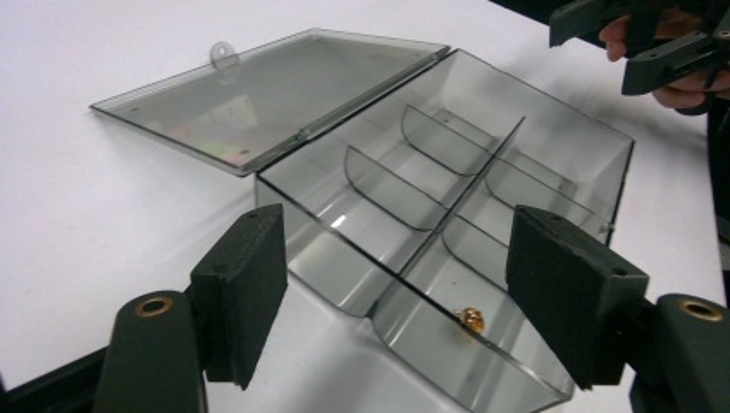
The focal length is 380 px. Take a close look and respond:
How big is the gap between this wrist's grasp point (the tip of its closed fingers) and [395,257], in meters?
0.07

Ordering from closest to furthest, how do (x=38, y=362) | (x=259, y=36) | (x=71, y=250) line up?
(x=38, y=362)
(x=71, y=250)
(x=259, y=36)

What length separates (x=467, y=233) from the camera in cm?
19.9

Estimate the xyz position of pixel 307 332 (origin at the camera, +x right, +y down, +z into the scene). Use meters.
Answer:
(-0.023, 0.050, 0.148)

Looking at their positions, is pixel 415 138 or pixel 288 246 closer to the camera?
pixel 288 246

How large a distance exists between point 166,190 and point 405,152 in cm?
13.4

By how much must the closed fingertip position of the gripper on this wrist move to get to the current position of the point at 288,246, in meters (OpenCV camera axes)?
(-0.040, 0.009, 0.036)

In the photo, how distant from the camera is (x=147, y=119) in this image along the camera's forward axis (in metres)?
0.20

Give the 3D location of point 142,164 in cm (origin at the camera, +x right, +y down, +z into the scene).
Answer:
(-11.2, -2.1, 18.6)

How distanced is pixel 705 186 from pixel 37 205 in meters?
0.43

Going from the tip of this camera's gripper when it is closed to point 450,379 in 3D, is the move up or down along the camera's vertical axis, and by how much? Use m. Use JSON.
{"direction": "down", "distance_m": 0.056}

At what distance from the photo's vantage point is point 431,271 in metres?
0.18

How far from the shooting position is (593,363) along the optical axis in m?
0.07

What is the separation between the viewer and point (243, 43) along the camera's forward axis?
0.28 m

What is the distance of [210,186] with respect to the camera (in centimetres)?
18.6

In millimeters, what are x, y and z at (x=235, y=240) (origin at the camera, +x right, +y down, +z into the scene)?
(-27, 7, 76)

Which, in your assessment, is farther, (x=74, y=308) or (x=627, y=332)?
(x=74, y=308)

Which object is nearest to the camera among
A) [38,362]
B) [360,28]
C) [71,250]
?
[38,362]

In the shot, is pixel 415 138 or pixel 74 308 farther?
pixel 415 138

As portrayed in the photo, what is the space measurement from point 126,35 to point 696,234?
412mm

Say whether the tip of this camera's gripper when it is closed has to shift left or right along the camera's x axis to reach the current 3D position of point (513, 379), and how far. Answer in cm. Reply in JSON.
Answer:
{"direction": "right", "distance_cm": 3.5}

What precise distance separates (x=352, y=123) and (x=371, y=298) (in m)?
0.09

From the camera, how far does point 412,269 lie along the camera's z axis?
0.564ft

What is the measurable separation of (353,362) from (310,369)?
0.055ft

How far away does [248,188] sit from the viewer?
0.19 m

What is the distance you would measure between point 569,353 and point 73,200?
0.642 ft

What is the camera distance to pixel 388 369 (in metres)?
0.15
